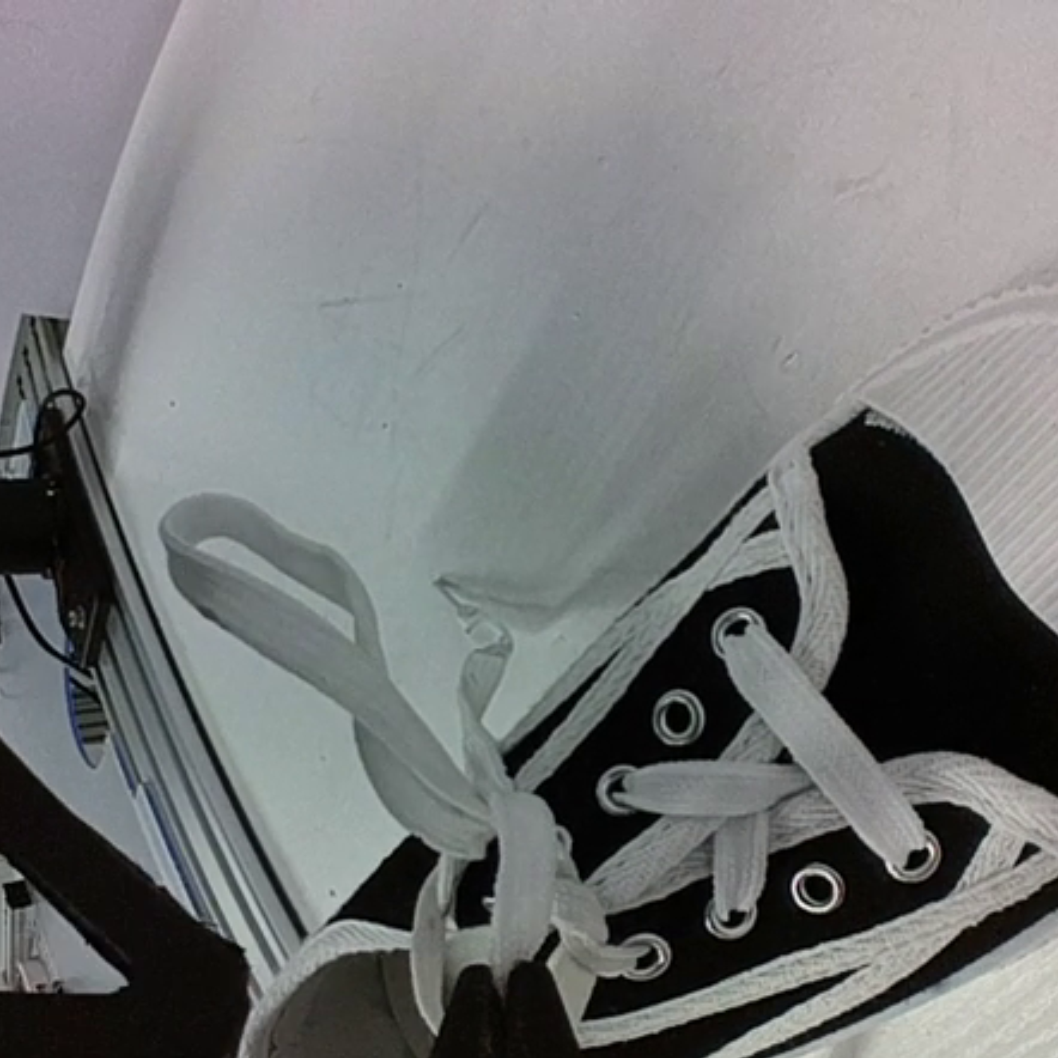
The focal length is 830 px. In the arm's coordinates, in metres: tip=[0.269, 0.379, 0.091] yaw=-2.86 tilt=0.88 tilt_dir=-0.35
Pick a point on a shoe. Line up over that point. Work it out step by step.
Shoe: at (961, 669)
Spot straight below the gripper: (688, 905)
Error right in the image ≈ 0.037 m
Error up in the image ≈ 0.038 m
Image right, in the arm's axes = (cos(yaw), sin(yaw)) = (cos(-2.86), sin(-2.86)) = (-0.961, -0.278)
Image up, in the arm's axes = (-sin(yaw), cos(yaw)) = (0.278, -0.961)
Move = error right * image right + error up * image up = 0.037 * (-0.961, -0.278) + 0.038 * (0.278, -0.961) = (-0.025, -0.047) m
Target = tip + move = (0.269, 0.379) + (-0.025, -0.047) = (0.244, 0.332) m
Distance to move = sqrt((-0.025)^2 + (-0.047)^2) = 0.053 m
Lined up before moving (within 0.02 m)? 0.053 >= 0.02, so no
